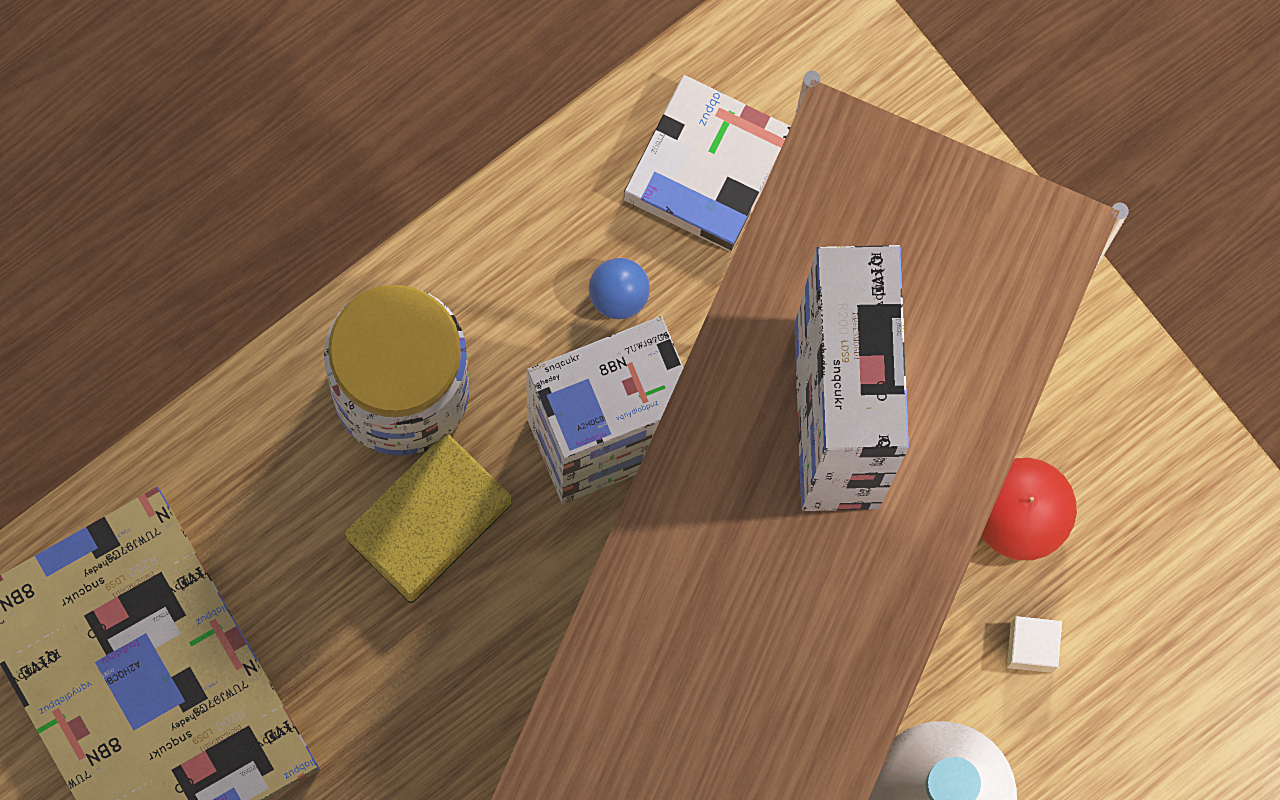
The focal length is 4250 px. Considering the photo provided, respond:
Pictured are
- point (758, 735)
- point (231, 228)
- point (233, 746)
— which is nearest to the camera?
point (758, 735)

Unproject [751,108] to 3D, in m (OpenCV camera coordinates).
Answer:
(0.073, -0.190, 2.765)

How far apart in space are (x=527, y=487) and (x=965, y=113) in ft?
1.249

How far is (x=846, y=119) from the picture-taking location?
2.065 m

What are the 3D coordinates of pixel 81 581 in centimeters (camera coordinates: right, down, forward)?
(-35.5, 11.5, 270.3)

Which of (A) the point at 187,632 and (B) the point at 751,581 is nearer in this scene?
(B) the point at 751,581

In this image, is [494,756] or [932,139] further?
[494,756]

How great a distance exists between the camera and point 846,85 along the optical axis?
279.7 cm

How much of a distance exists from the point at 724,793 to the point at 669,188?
81.8 cm

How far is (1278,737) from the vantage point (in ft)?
8.934

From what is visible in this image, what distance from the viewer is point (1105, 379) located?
2764 mm

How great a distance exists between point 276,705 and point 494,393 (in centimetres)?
24.8

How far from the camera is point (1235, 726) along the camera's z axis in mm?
2724

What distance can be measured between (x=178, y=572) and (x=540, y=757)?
0.746 meters

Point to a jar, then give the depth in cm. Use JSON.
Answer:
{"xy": [397, 369], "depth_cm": 261.8}

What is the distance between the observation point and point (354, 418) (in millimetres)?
2655

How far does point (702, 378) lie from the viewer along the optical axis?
2.039m

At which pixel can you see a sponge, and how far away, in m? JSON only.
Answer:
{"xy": [428, 518], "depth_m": 2.707}

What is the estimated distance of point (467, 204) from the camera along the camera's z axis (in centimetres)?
277.6
